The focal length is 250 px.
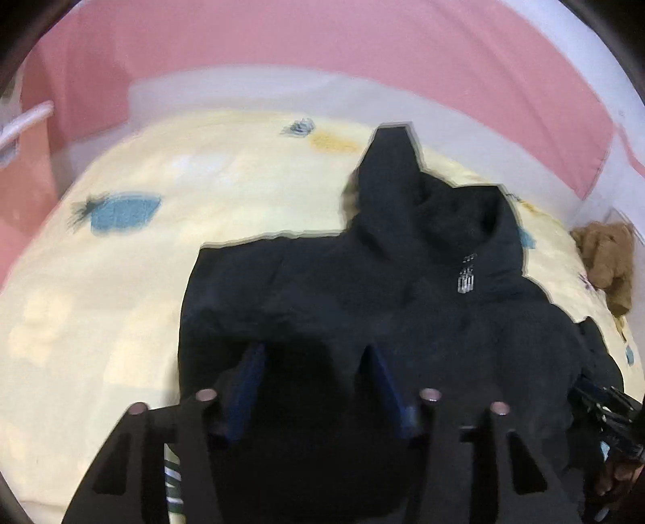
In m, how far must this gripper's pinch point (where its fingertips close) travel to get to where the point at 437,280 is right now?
0.138

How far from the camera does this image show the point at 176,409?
0.216 ft

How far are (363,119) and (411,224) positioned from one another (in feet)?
1.493

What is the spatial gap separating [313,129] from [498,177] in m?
0.591

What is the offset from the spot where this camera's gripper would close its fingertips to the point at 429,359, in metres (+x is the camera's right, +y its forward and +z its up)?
(0.082, 0.034, -0.023)

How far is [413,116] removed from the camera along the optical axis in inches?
19.47

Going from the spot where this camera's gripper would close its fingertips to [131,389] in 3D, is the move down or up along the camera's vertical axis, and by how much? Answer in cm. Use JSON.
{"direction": "down", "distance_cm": 4.2}

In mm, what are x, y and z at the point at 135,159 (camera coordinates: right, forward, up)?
(-316, 302, 210)

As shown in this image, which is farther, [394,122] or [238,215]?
[394,122]

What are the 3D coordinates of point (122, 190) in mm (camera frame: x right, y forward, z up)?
(-279, 253, 129)

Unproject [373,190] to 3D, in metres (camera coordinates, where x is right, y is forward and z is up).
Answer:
(0.055, 0.234, 0.092)

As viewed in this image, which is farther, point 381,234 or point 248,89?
point 248,89

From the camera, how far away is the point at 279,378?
0.378 ft

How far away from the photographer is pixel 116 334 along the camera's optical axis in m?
0.146

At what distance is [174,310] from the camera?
7.01 inches

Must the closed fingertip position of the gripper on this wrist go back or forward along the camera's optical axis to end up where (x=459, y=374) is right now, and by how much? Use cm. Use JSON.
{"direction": "forward", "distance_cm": 3.0}

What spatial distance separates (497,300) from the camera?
0.712 ft

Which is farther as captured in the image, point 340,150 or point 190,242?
point 340,150

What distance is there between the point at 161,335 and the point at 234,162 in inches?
11.33

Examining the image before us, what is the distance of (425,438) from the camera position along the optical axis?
2.18 inches

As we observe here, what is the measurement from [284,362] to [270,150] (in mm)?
384

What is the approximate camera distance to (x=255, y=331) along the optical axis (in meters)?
0.120

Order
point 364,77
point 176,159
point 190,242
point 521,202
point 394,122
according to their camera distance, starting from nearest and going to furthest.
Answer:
point 190,242 < point 176,159 < point 364,77 < point 394,122 < point 521,202

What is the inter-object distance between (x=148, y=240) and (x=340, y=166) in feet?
1.074

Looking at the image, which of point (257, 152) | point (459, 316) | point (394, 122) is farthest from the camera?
point (394, 122)

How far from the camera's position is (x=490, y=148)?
1.704ft

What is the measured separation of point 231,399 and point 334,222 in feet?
0.850
